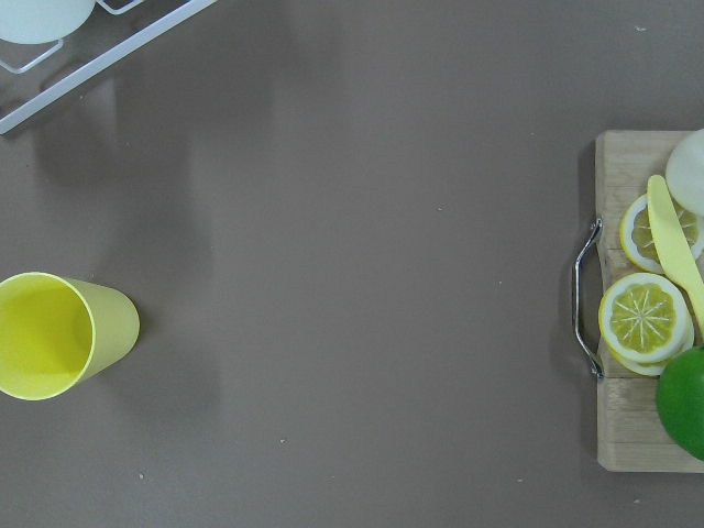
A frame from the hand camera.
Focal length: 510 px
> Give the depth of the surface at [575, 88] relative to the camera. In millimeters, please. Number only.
377
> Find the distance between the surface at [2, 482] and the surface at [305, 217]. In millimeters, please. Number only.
301
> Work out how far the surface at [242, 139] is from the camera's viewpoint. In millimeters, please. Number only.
385
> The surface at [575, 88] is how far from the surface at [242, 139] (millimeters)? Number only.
250
